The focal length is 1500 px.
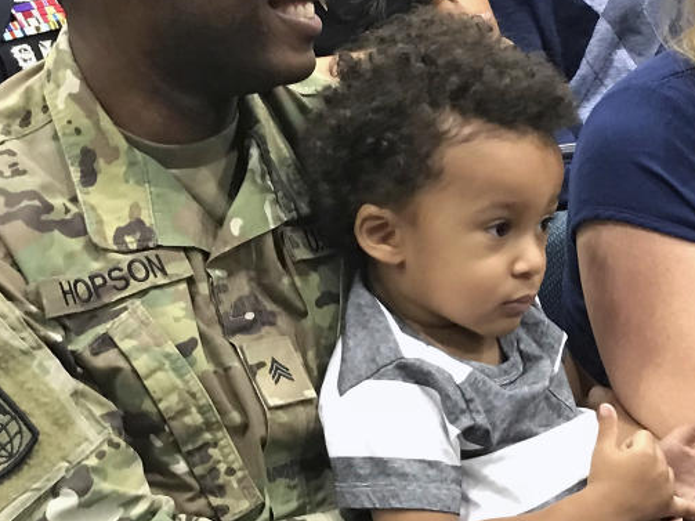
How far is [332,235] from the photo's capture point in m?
1.80

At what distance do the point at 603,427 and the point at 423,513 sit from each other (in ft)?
0.71

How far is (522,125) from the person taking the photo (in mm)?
1770

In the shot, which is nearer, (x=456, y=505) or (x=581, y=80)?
(x=456, y=505)

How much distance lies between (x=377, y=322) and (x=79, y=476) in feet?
1.33

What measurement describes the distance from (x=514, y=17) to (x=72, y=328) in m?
1.61

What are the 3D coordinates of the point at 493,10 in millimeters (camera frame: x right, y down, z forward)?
(292, -499, 2963)

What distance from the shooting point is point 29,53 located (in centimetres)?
283

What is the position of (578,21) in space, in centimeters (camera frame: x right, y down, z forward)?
(46, -48, 295)

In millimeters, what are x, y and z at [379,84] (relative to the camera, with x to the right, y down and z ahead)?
(38, -210, 1786)

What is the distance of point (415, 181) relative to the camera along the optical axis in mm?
1748

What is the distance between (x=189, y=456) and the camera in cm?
162

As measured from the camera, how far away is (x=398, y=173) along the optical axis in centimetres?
174

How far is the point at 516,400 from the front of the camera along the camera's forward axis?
1.74 metres

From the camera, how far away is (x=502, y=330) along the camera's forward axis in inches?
70.0

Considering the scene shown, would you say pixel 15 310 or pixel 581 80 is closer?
pixel 15 310

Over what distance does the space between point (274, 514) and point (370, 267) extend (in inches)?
12.8

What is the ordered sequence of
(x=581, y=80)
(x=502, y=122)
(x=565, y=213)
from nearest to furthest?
1. (x=502, y=122)
2. (x=565, y=213)
3. (x=581, y=80)

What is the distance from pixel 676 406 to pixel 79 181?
0.75 metres

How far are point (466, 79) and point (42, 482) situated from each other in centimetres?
67

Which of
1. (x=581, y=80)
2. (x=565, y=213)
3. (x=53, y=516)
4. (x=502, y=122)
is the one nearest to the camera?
(x=53, y=516)

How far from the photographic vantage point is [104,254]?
1611mm

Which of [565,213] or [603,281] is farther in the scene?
[565,213]
